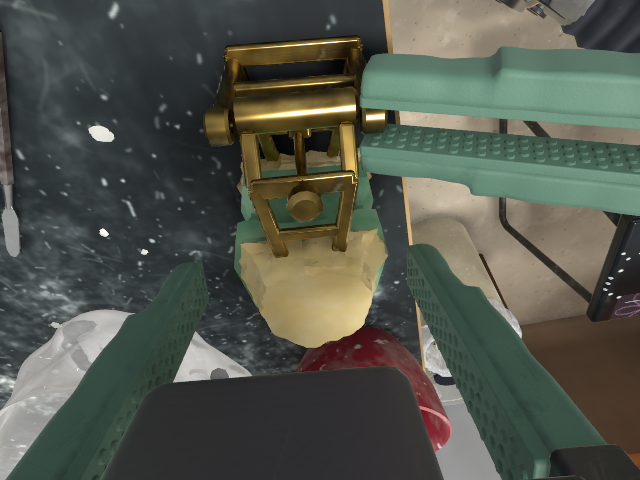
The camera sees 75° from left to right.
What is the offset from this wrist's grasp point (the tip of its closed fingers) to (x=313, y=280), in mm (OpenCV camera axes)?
(3, 2, -9)

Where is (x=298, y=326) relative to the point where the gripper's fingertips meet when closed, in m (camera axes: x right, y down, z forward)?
(-0.004, 0.023, 0.008)

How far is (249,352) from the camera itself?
33.2cm

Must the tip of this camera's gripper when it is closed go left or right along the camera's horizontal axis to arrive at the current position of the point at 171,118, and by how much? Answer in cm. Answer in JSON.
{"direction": "left", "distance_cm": 6.3}

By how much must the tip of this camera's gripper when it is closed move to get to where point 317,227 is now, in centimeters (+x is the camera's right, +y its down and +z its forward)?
(0.4, -1.8, -1.2)

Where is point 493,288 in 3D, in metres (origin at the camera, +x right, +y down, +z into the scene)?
(0.469, 0.131, 1.138)

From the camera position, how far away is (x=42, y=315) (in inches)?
11.28

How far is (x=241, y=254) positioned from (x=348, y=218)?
0.047m

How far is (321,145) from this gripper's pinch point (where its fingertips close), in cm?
7.2

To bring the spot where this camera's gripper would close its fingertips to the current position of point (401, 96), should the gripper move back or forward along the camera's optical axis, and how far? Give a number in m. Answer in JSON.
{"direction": "back", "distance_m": 0.046}

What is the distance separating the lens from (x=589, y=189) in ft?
0.410

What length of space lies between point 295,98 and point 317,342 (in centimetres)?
10.3

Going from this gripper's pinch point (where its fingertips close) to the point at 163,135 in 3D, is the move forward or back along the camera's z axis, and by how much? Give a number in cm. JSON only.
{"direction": "forward", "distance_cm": 3.1}

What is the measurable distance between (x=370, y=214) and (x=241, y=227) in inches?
2.10

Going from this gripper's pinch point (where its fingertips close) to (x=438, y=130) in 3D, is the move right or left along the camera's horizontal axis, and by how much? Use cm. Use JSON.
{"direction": "right", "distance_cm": 4.6}

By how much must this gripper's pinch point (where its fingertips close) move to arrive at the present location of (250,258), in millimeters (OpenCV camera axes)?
(-22, -6, -2)

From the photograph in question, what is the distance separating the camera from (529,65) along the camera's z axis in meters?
0.111

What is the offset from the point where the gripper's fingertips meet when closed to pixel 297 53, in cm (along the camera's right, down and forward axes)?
(-0.4, -9.0, 0.5)

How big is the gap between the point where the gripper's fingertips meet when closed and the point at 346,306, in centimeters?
2.2

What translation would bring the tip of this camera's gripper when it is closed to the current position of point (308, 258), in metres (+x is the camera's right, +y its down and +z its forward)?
(0.001, -0.006, -0.006)
